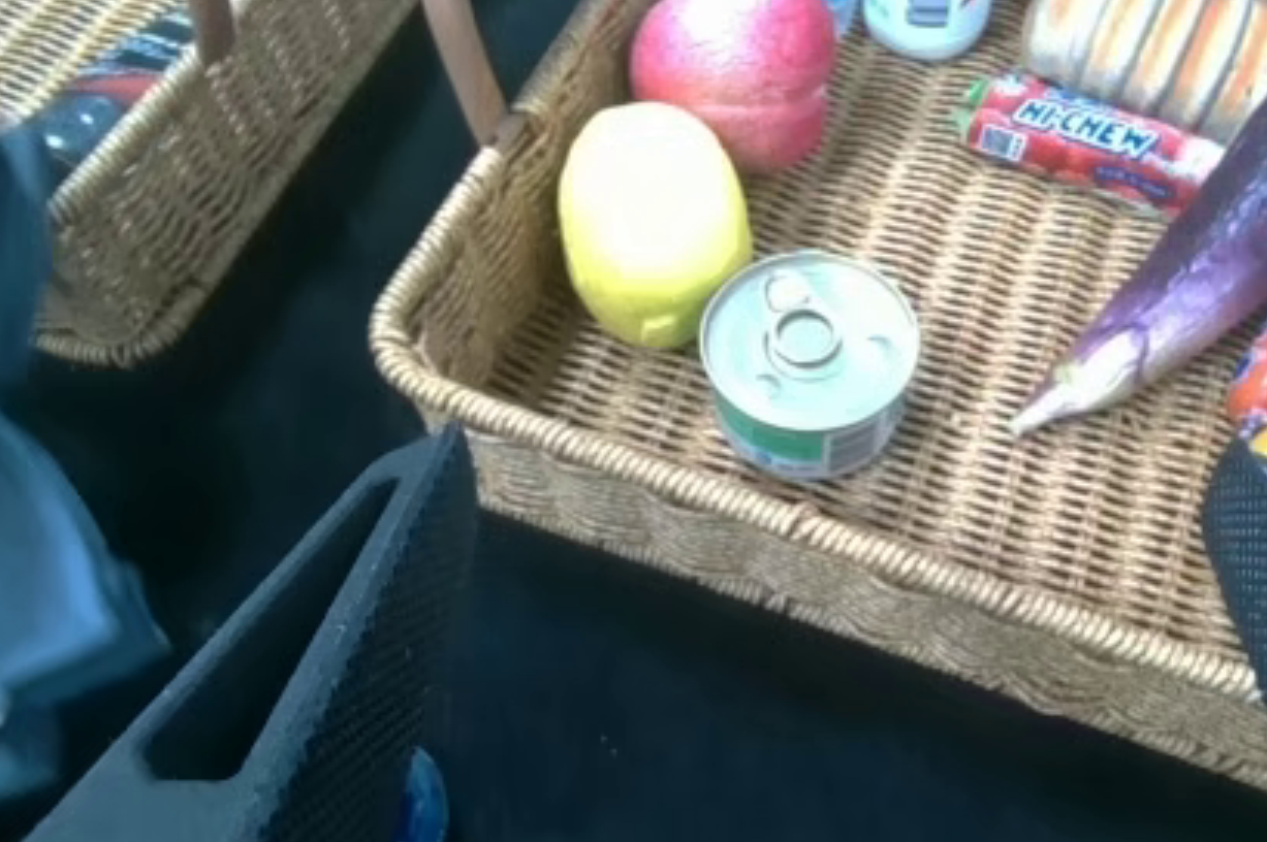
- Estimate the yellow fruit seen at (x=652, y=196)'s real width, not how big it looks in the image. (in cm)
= 5.8
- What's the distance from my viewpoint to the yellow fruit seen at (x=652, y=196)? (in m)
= 0.311
